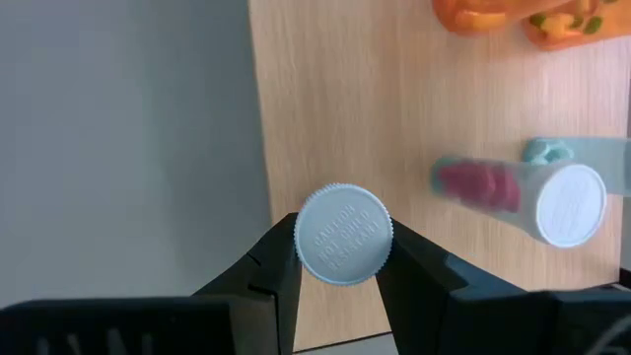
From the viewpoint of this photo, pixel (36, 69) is 0.15 meters away.
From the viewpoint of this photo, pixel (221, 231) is 0.18 meters away.
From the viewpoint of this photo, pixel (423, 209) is 0.15 meters away.
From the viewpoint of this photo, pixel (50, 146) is 0.16 meters away.
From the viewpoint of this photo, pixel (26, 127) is 0.16 meters away.
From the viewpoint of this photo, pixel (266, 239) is 0.08 meters away.
